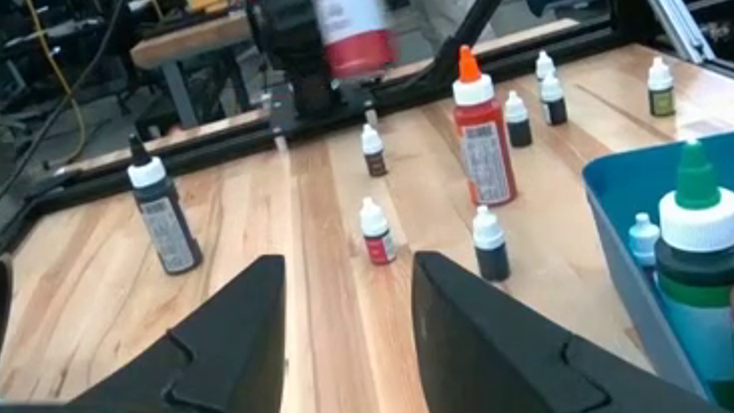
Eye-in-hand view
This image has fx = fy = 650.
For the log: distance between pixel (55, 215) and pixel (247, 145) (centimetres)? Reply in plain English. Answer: The 3D distance between pixel (55, 215) and pixel (247, 145) comes to 24.3cm.
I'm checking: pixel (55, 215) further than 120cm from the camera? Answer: No
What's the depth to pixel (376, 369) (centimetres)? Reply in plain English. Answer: The estimated depth of pixel (376, 369) from the camera is 37.2cm.
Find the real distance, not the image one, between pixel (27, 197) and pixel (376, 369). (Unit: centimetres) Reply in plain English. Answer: As the crow flies, pixel (27, 197) to pixel (376, 369) is 57.9cm.
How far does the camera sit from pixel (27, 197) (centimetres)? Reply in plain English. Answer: Measured from the camera, pixel (27, 197) is 75.6cm away.
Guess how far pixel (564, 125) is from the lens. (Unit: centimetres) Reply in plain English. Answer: The camera is separated from pixel (564, 125) by 60.3cm.
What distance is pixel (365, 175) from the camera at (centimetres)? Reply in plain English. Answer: The distance between the camera and pixel (365, 175) comes out to 61.1cm.
